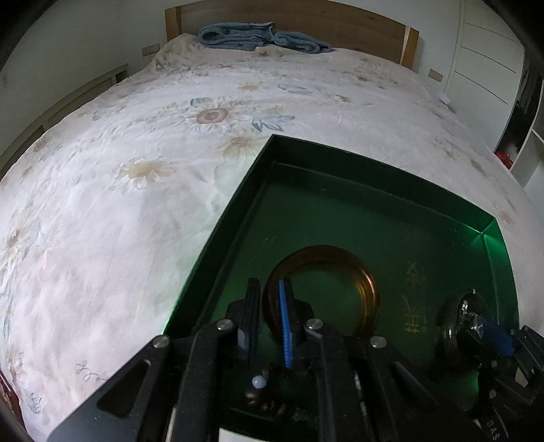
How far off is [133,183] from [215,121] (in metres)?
0.15

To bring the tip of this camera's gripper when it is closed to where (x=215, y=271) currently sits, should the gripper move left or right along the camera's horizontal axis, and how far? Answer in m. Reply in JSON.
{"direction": "left", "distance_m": 0.034}

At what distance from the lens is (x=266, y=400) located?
8.3cm

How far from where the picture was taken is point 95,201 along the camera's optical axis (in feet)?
0.56

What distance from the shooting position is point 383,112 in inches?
13.87

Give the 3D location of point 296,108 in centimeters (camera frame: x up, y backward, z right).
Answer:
(20.4, -31.0, 4.6)

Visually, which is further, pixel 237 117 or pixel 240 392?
pixel 237 117

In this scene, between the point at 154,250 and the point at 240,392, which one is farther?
the point at 154,250

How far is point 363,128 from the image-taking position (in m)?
0.28

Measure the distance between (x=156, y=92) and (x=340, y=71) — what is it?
2.359 feet

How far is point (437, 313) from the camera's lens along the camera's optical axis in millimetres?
116

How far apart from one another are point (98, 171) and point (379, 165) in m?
0.34

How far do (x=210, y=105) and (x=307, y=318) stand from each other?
1.209 feet

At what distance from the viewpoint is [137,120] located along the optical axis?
300 mm

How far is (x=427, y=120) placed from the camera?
391mm

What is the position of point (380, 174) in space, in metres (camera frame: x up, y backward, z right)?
(0.052, -0.178, 0.108)

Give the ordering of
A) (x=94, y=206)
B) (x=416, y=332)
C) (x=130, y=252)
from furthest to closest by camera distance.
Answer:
(x=94, y=206) → (x=130, y=252) → (x=416, y=332)

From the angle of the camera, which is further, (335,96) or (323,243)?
(335,96)

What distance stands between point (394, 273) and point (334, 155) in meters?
0.12

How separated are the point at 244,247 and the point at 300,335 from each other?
0.276 ft

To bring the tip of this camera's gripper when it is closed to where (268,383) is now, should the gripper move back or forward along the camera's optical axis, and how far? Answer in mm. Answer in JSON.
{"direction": "back", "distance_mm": 39}

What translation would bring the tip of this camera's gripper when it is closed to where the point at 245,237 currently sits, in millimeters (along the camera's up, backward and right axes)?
(29, -22, -17)

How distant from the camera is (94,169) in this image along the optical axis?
20.8cm

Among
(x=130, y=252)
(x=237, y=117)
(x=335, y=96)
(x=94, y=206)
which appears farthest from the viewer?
(x=335, y=96)

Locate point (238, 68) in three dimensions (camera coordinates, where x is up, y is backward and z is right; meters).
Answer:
(0.577, -0.583, -0.112)

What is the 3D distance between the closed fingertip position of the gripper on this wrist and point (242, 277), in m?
0.02

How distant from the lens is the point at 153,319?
0.11m
